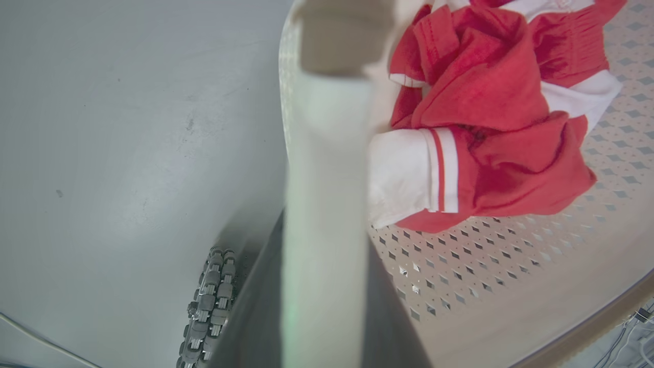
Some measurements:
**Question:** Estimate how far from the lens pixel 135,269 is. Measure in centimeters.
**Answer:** It's about 44.7 cm away.

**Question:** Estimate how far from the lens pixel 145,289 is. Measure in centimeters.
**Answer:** It's about 46.5 cm away.

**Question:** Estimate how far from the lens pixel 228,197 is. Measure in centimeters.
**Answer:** It's about 44.2 cm away.

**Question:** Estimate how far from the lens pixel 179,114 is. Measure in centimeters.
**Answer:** It's about 37.3 cm away.

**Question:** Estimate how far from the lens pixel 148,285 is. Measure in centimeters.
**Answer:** It's about 46.5 cm away.

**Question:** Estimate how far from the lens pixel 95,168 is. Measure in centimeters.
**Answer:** It's about 37.2 cm away.

